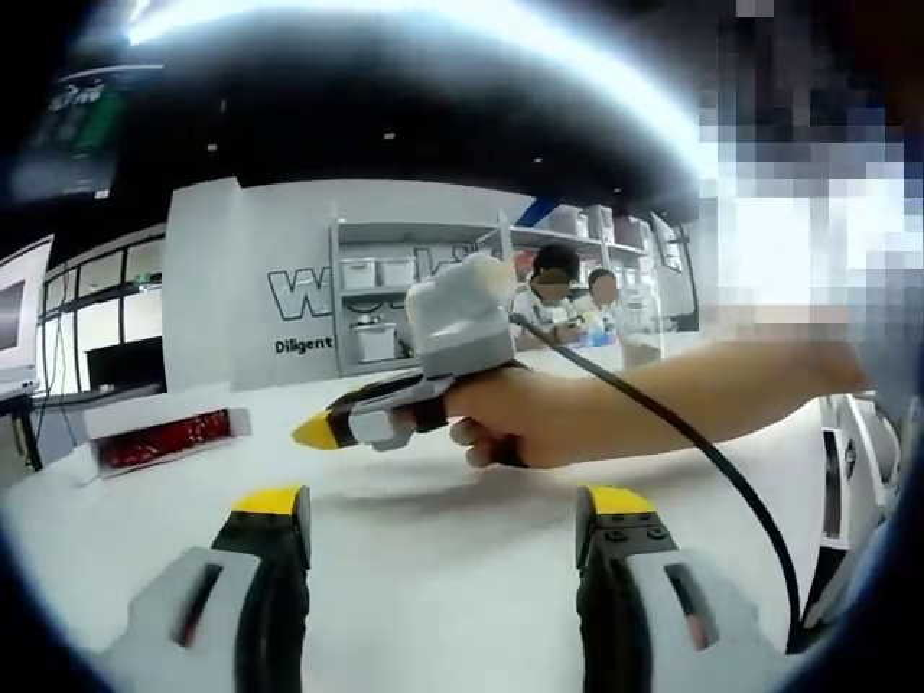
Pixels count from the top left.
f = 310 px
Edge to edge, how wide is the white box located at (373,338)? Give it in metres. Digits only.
0.27
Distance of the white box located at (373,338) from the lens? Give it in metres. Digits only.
2.12
